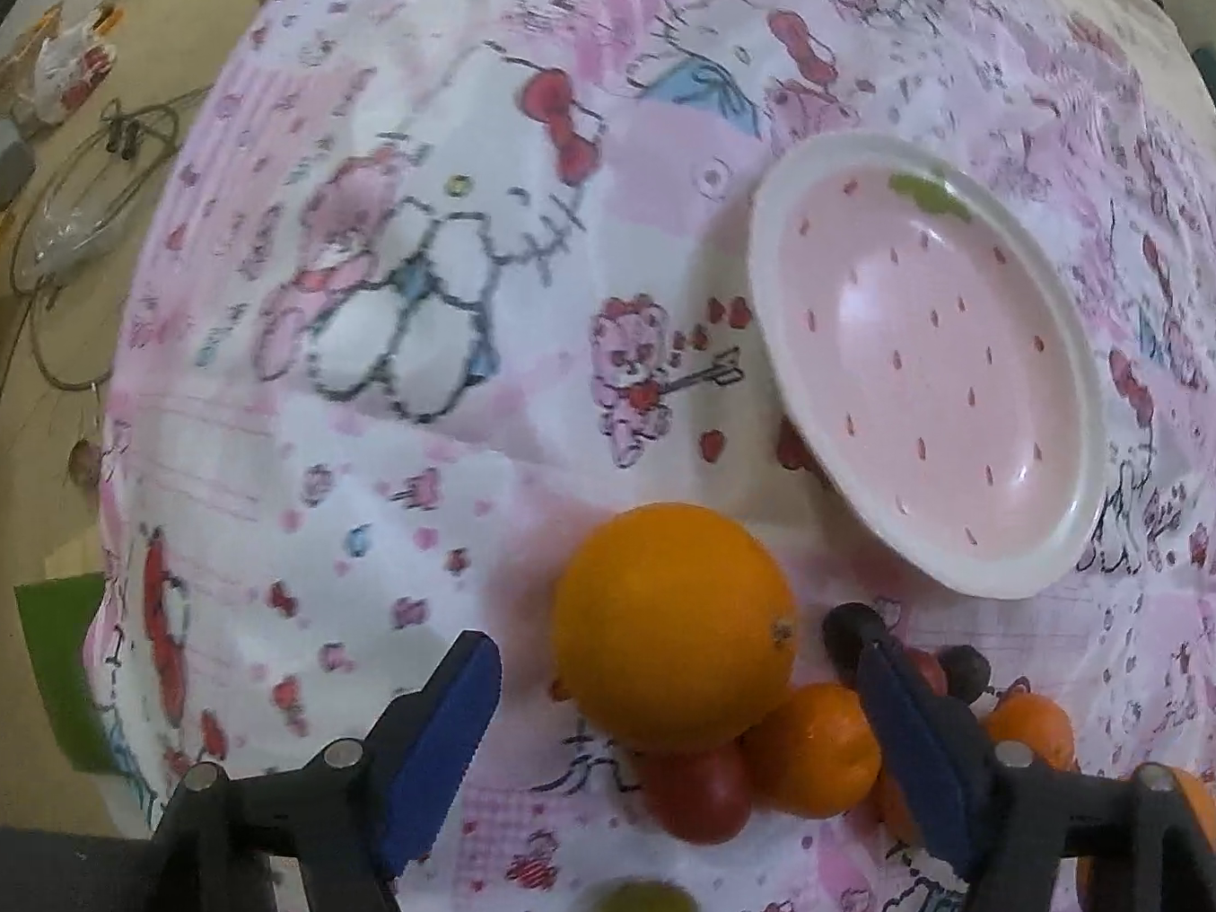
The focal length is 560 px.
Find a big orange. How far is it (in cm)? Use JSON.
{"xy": [673, 622], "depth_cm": 11.4}
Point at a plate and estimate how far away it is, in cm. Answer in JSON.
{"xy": [932, 363], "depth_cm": 21.0}
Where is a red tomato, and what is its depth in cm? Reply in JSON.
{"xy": [698, 796], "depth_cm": 13.3}
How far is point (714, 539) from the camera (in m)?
0.126
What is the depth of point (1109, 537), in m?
0.216
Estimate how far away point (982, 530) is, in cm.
19.4
